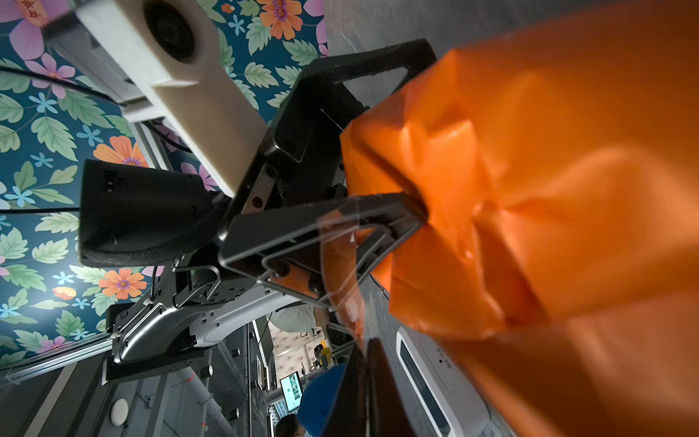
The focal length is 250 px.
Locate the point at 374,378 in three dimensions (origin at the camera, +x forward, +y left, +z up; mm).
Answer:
(70, -3, -45)

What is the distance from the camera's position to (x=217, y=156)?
121mm

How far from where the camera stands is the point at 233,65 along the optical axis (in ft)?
1.707

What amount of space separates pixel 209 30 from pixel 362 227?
11.1 centimetres

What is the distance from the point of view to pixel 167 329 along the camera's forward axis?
0.285m

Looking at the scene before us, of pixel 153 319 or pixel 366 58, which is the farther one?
pixel 153 319

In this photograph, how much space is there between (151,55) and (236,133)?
0.044 meters

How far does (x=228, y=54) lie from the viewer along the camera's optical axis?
51.0 cm

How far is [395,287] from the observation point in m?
0.094

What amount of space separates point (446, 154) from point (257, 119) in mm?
126

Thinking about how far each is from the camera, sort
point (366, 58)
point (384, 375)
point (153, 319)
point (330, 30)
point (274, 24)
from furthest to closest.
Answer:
1. point (274, 24)
2. point (330, 30)
3. point (153, 319)
4. point (366, 58)
5. point (384, 375)

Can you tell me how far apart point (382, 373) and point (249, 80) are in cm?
62.8

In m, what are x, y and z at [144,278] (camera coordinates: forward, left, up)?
(0.623, 0.568, -0.161)

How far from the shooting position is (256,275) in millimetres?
106

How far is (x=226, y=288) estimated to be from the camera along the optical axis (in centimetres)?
23.4

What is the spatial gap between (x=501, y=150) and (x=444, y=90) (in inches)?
0.66

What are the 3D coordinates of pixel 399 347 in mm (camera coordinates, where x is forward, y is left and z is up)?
(375, -52, -197)

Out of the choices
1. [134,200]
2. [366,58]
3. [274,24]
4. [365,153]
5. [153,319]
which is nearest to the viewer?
[365,153]

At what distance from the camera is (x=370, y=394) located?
0.066 m

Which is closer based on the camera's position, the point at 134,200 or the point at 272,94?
the point at 134,200

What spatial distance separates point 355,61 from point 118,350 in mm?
425

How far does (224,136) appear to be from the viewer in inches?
4.90

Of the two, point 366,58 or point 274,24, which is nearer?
point 366,58
